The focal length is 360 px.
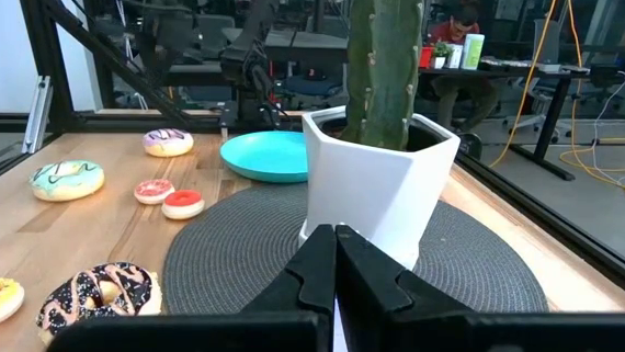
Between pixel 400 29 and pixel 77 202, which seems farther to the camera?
pixel 77 202

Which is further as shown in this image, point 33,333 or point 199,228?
point 199,228

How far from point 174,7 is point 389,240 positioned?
46.6 centimetres

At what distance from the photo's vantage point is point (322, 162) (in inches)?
12.12

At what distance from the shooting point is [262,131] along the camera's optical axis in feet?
2.40

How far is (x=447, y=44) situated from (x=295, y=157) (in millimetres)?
2019

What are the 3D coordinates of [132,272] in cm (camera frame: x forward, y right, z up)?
(29.1, -15.1, -8.1)

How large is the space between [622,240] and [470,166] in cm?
178.4

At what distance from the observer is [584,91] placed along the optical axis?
3.52 meters

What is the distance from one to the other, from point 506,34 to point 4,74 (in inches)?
149.00

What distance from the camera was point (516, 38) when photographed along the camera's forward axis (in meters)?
3.05

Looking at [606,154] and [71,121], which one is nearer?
[71,121]

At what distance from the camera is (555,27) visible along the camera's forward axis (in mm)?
2525

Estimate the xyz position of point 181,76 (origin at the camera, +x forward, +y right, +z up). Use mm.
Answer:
(1062, -397, 301)

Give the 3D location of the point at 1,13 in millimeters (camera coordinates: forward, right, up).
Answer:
(2042, -1850, 965)

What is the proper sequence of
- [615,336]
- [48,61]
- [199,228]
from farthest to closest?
[48,61] → [199,228] → [615,336]

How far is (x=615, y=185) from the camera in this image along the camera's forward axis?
2.43 meters

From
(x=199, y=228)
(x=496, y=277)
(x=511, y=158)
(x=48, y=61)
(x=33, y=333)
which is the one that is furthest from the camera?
(x=511, y=158)

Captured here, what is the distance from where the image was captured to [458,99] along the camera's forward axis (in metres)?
2.83

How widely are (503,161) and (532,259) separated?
2.66 meters

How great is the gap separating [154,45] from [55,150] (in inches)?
10.35

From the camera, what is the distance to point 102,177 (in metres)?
0.48

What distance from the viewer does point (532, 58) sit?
2475 mm
